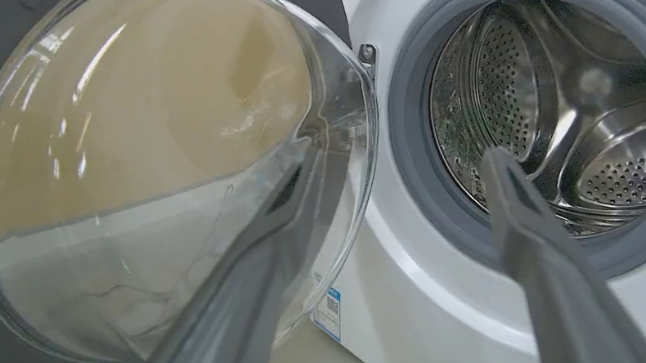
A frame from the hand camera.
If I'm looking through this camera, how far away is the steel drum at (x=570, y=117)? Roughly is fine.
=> 67 centimetres.
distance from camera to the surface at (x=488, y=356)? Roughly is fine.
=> 49 centimetres.
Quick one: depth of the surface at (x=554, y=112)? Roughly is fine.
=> 69 centimetres.
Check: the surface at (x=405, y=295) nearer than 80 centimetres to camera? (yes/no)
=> Yes.
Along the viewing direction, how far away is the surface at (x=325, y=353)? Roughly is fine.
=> 77 centimetres.
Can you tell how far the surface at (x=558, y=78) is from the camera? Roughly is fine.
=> 66 centimetres.
